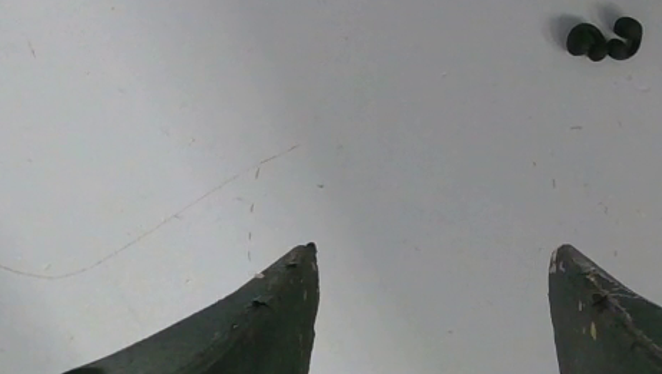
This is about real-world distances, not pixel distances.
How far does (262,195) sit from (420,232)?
0.302 ft

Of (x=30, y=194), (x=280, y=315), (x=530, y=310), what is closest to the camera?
(x=280, y=315)

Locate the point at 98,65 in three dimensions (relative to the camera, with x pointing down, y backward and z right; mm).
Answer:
(-64, -345, -119)

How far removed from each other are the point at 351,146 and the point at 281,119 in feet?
0.137

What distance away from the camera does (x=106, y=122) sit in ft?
1.135

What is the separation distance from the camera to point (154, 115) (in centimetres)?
34.8

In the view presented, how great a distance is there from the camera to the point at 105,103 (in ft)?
1.134

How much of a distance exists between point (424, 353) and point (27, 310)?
0.695ft

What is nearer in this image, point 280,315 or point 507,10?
point 280,315

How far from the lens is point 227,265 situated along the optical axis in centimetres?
35.2

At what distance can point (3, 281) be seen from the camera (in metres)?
0.344

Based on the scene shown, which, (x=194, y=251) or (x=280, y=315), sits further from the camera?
(x=194, y=251)

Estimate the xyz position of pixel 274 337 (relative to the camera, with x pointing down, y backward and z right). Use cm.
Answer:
(2.7, -11.4, -1.0)

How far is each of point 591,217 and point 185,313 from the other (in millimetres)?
246

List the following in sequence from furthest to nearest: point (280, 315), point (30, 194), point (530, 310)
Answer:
point (530, 310), point (30, 194), point (280, 315)

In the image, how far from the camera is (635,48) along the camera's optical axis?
36.0 centimetres

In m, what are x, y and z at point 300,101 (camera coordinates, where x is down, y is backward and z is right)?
(-0.048, -0.353, -0.016)

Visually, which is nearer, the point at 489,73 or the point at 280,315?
the point at 280,315

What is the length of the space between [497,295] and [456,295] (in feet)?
0.087

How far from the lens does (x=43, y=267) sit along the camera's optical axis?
346 mm

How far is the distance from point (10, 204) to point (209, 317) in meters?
0.277

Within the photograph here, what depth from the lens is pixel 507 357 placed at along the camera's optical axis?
0.366m

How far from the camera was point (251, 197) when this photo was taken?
35.2cm
